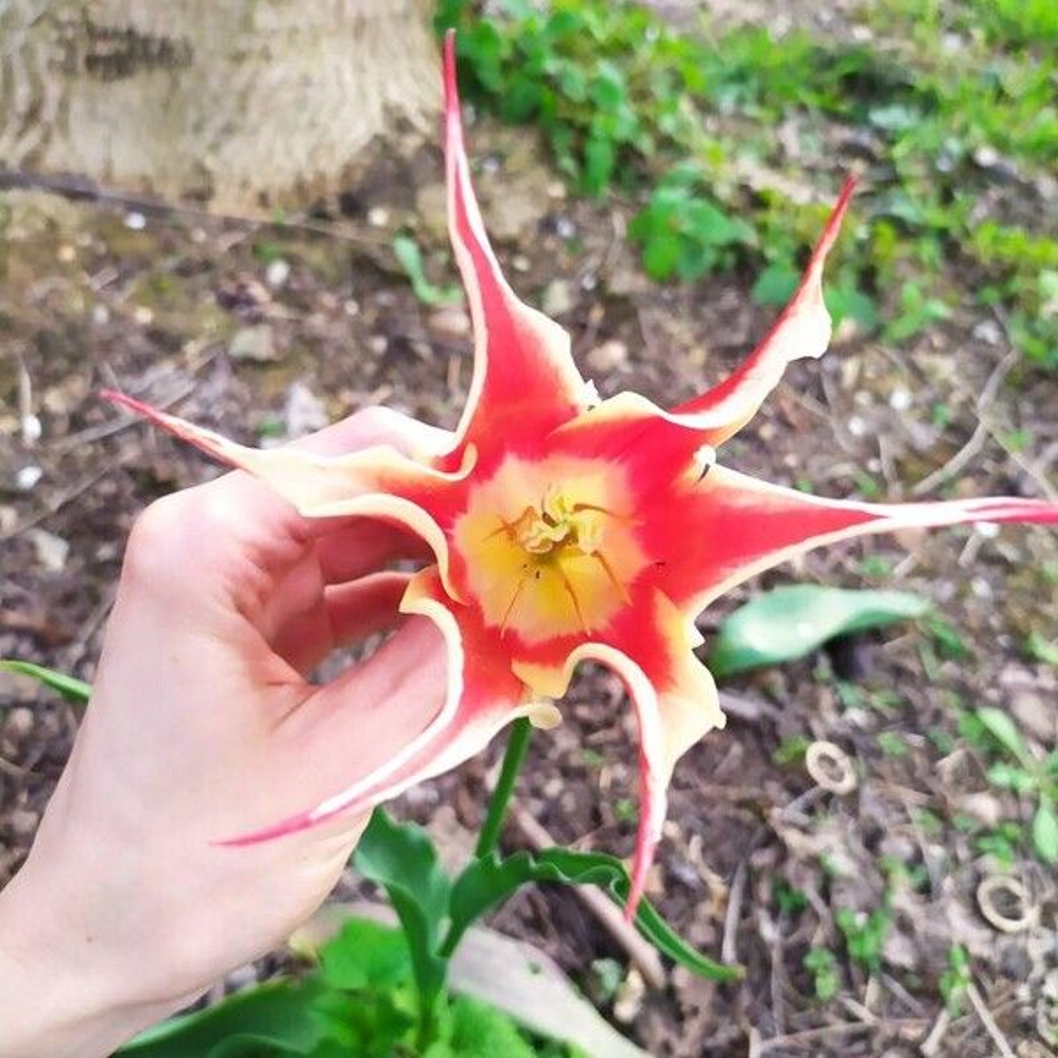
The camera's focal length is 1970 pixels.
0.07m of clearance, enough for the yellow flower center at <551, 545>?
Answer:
yes
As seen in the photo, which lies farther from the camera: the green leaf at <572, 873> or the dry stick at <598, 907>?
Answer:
the dry stick
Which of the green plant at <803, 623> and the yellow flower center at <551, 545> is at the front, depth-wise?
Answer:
the yellow flower center
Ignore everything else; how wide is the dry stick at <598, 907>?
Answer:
0.007m
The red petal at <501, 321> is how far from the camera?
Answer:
0.357m
